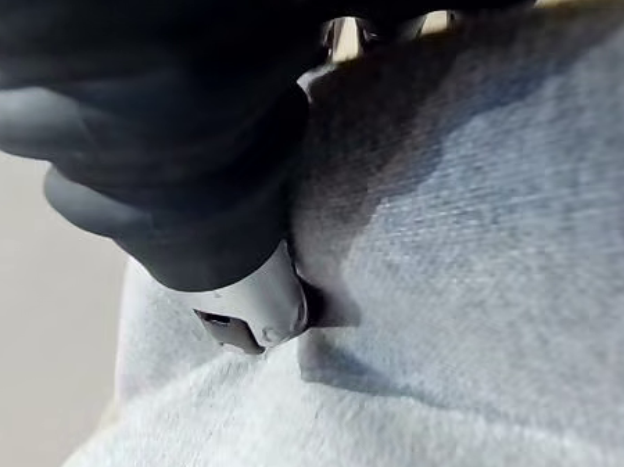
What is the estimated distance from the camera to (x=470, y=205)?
68mm

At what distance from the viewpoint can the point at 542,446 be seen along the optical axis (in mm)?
73

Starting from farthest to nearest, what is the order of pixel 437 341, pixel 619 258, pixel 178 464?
pixel 178 464 → pixel 437 341 → pixel 619 258

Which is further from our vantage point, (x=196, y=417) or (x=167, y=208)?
(x=196, y=417)

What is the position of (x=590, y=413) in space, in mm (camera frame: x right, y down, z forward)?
(46, 30, 69)

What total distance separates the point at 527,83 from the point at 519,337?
41 millimetres

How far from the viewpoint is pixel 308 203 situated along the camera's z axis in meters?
0.079

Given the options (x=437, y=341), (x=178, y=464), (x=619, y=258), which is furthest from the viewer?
(x=178, y=464)

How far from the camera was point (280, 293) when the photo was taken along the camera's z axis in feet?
0.284

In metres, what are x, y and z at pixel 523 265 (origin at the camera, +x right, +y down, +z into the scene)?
(0.034, 0.005, 0.067)

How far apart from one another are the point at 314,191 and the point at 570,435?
6.1 cm

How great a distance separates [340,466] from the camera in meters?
0.084

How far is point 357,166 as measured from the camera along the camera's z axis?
0.075 m

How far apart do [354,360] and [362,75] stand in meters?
0.058

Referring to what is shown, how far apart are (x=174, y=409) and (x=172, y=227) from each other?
7.1 cm

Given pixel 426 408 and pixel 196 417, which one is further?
pixel 196 417

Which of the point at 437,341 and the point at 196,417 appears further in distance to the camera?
the point at 196,417

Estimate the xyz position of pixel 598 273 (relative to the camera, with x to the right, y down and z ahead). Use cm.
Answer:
(4.2, 0.6, 6.2)

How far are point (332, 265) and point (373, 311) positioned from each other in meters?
0.012

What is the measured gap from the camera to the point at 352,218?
0.077 m

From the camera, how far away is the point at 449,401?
0.083m

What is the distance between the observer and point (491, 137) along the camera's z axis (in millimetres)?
64
